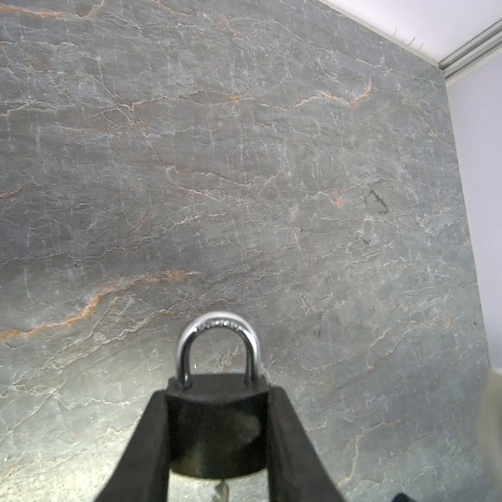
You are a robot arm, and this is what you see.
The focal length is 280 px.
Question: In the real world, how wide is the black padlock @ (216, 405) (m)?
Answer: 0.031 m

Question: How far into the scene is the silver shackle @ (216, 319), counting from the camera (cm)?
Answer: 8.4 cm

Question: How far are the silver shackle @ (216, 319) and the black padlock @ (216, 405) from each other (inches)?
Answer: 0.9 in

